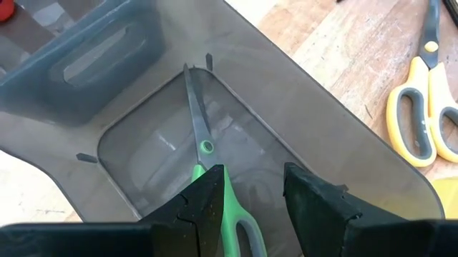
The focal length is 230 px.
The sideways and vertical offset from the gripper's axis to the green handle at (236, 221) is 0.3 inches left and 2.1 inches down.
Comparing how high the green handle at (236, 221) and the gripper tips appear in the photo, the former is lower.
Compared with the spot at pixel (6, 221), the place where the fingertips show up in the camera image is higher.
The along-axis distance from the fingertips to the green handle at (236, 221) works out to 1.1 inches.
